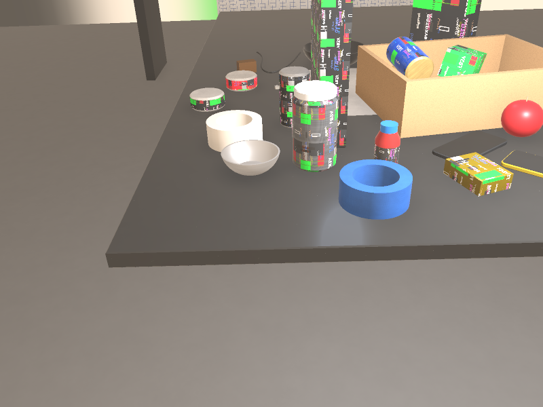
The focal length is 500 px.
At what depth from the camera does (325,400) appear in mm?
1246

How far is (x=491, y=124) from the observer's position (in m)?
1.06

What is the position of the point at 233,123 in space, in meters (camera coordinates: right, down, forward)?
(-0.083, -0.172, 1.071)

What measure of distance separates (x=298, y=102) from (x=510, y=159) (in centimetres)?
41.1

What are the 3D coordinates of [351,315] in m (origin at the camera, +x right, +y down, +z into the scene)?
(0.243, 0.337, 1.500)

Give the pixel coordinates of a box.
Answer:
(461, 61)

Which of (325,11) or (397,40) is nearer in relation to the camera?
(325,11)

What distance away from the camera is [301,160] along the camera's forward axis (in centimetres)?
91.3

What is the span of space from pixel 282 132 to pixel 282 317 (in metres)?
0.65

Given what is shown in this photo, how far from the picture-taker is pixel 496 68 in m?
1.31

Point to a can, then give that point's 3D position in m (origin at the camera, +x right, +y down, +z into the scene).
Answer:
(241,81), at (-0.080, -0.323, 1.310)

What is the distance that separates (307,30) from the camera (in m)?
1.93

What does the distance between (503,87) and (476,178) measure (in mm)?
309

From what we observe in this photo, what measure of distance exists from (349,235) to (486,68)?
0.82 meters

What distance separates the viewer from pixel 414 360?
1.34m

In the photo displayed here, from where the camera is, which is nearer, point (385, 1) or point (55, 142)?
point (385, 1)

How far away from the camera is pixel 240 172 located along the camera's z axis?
2.933 feet

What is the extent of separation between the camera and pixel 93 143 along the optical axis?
2663 mm

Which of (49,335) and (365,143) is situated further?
(49,335)

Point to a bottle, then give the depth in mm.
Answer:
(387,142), 863 mm
